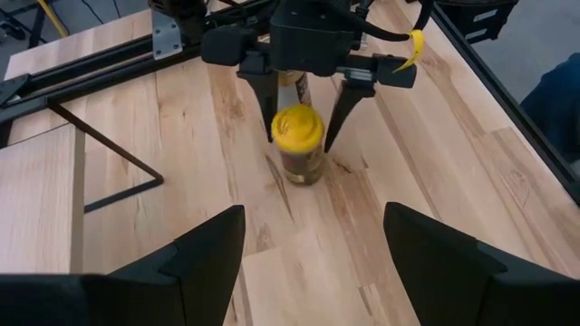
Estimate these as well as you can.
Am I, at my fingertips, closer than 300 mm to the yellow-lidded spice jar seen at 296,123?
yes
